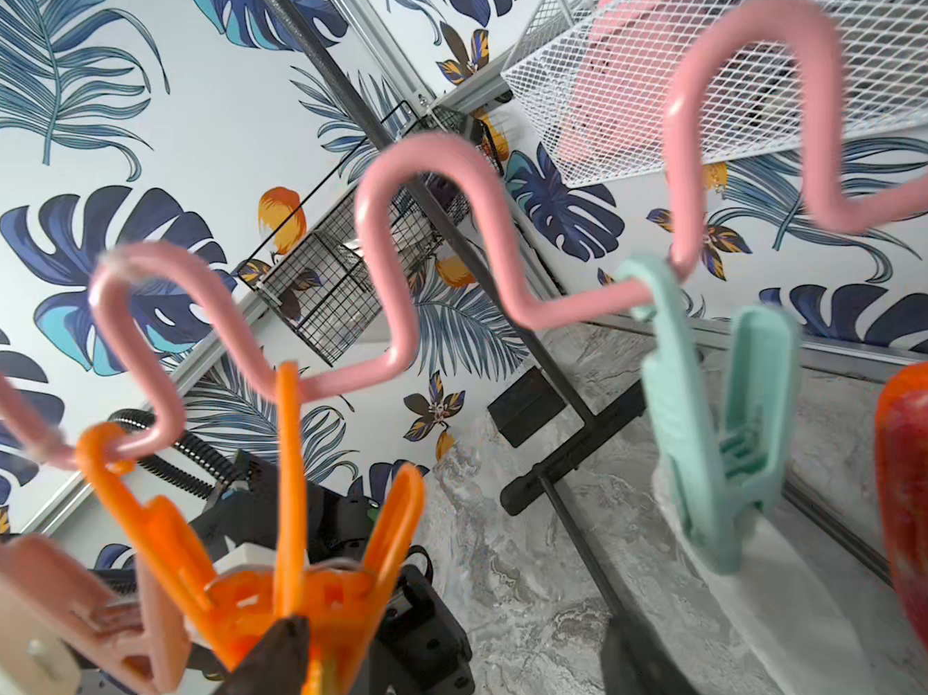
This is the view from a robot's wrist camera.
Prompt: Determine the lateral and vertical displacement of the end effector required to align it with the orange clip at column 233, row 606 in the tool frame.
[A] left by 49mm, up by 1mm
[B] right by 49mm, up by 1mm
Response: A

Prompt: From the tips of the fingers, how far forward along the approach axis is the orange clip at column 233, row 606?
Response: 8mm

